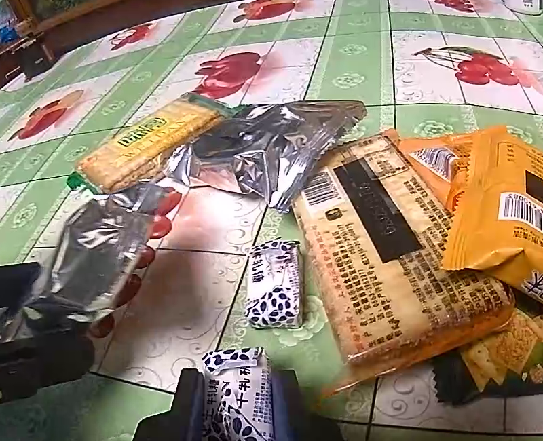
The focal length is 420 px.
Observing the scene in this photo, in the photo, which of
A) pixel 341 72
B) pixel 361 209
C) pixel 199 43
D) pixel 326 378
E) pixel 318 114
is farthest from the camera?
pixel 199 43

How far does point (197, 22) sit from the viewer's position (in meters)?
0.482

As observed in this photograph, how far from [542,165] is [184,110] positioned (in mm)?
203

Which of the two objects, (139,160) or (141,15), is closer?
(139,160)

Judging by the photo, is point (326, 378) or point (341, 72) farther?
point (341, 72)

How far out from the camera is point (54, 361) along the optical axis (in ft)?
0.379

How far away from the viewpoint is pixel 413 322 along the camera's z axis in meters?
0.113

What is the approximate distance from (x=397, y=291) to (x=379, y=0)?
0.402 m

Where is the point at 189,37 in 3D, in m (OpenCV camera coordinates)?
(-0.090, -0.213, 0.443)

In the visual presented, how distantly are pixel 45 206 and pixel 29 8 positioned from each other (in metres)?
1.394

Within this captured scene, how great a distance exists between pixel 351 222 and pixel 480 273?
0.052 m

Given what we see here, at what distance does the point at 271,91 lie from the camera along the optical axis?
29.2 cm

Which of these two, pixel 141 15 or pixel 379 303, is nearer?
pixel 379 303

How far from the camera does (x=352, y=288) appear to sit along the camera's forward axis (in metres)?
0.130

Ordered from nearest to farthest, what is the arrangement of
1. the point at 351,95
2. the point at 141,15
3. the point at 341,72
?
the point at 351,95
the point at 341,72
the point at 141,15

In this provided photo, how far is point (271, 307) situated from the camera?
0.144 meters

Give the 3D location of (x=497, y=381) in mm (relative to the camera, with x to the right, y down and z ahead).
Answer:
(71, 47, 109)

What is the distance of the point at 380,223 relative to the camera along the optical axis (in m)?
0.147

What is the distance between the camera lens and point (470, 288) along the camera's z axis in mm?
116

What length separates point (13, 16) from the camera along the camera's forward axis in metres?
1.183

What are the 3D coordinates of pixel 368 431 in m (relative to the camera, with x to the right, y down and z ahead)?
(0.032, 0.065, 0.117)

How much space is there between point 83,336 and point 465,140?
18.7 centimetres

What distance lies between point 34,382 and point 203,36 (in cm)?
41.5
